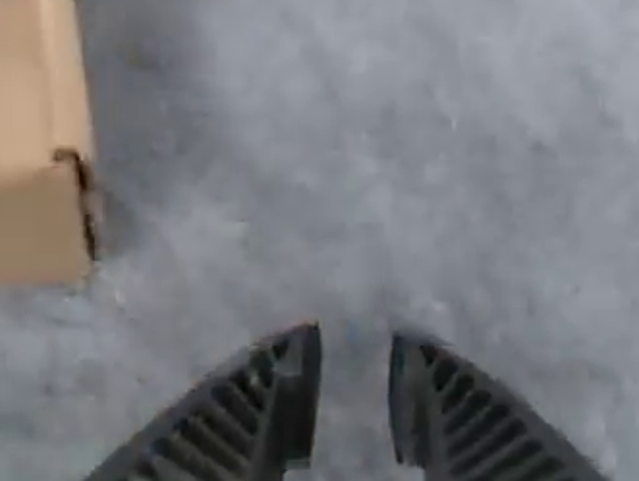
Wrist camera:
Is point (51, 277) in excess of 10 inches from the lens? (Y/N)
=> N
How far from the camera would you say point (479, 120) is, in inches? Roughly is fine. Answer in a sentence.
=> I'd estimate 8 inches.
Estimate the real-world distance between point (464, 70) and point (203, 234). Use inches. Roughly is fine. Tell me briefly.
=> Approximately 3 inches.
